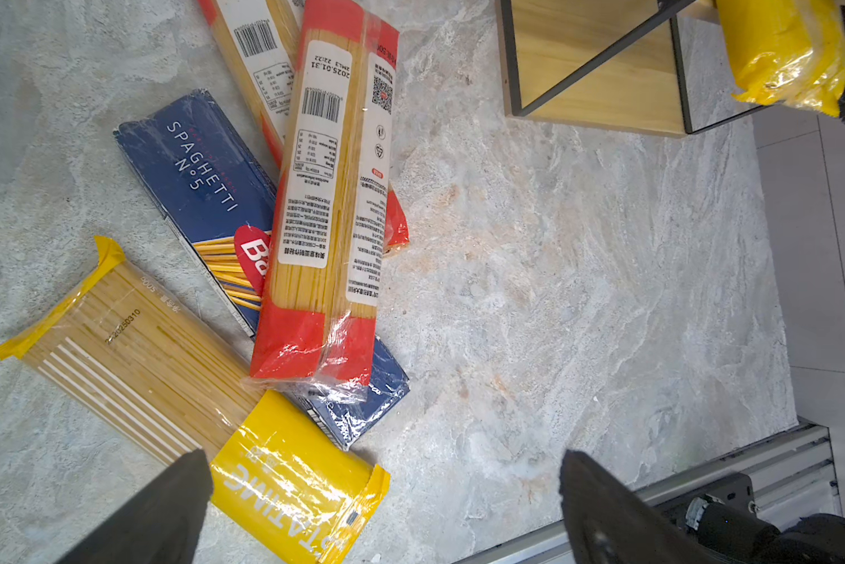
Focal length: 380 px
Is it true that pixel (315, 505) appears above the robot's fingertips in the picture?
No.
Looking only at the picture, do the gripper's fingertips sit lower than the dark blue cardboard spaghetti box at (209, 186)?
Yes.
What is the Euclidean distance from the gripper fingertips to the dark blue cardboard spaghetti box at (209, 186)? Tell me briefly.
23.2 centimeters.
